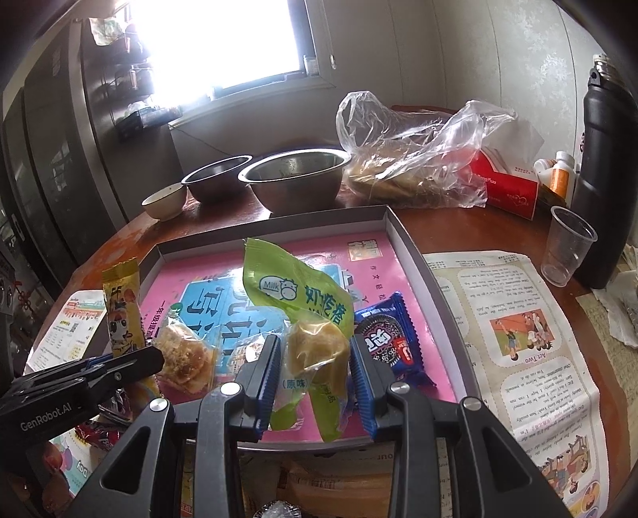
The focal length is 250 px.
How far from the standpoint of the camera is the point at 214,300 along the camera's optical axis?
8.70 inches

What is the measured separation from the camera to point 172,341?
14.8 centimetres

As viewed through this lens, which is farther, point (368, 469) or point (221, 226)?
point (221, 226)

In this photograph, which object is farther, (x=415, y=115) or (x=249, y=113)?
(x=249, y=113)

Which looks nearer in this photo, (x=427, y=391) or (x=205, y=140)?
(x=427, y=391)

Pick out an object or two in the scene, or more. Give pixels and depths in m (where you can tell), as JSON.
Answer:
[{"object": "small ceramic bowl", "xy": [164, 201], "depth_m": 0.410}, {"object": "black flask", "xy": [604, 167]}, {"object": "clear plastic cup", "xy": [568, 247]}, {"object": "blue cookie packet", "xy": [393, 339], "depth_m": 0.137}, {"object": "red tissue box", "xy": [507, 187], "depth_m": 0.270}, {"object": "crumbly golden pastry", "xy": [184, 359], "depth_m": 0.142}]

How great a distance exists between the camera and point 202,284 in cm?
24.2

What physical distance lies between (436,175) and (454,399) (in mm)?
267

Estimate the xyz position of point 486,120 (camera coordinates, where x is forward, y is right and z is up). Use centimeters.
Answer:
(19.8, 20.9, 19.4)

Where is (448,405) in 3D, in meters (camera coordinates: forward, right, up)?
(0.067, 0.045, -0.043)

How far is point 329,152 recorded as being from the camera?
1.232 feet

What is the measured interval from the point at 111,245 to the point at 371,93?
0.624m

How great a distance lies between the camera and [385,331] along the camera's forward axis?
0.465 feet

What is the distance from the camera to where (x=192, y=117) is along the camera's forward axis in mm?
980

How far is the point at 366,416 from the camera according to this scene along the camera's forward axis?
2.93 inches

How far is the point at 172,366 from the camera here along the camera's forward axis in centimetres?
13.9

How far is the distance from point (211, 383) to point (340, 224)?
20.6 centimetres

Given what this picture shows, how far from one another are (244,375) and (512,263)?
278 mm
